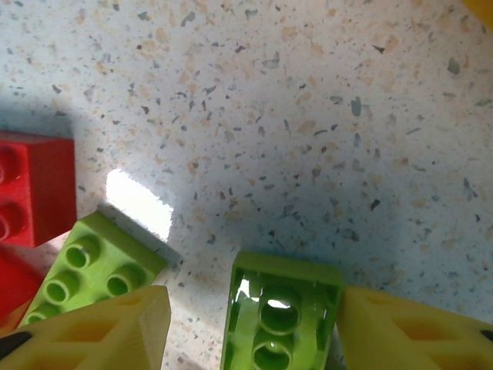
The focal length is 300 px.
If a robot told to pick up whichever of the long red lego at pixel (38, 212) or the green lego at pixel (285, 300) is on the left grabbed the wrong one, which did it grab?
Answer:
The green lego
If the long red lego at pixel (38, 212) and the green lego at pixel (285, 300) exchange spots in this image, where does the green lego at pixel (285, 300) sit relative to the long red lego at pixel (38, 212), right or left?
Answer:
Left
